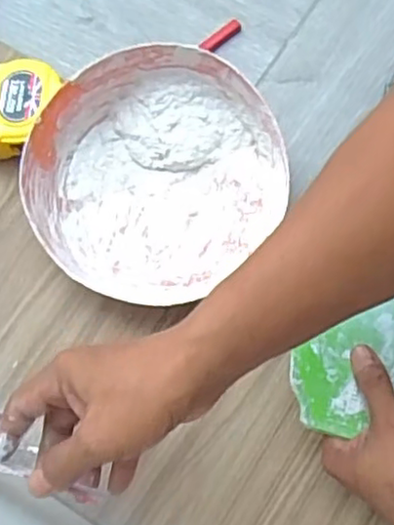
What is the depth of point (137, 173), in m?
0.529
